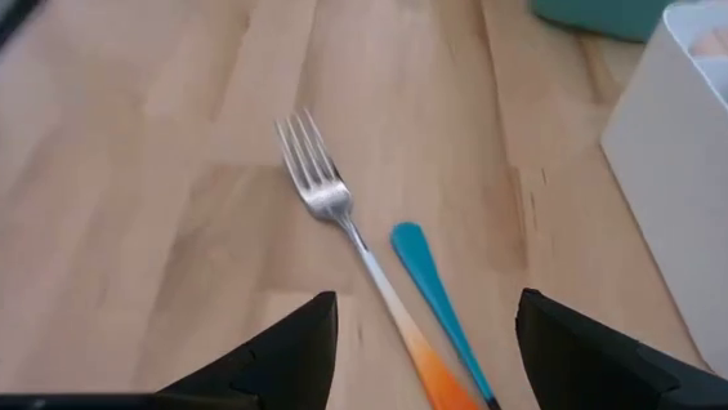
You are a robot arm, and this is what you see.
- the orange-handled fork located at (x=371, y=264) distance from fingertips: 102 mm
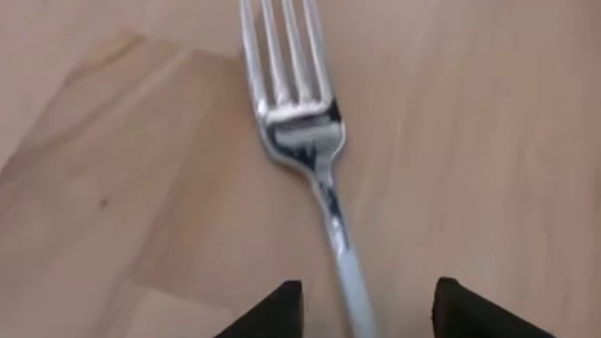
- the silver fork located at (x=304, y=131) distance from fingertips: 54 mm
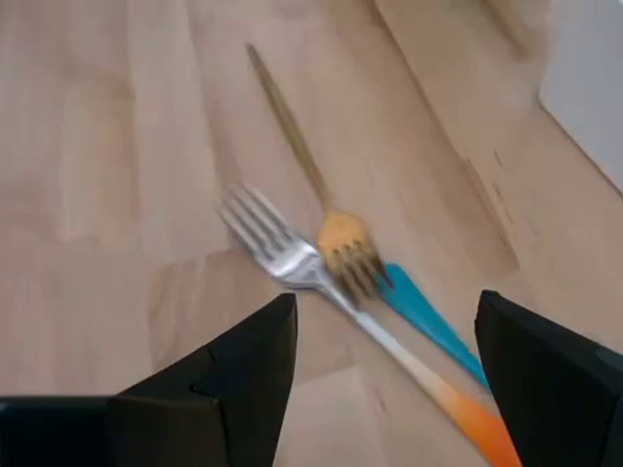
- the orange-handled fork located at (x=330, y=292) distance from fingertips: 101 mm
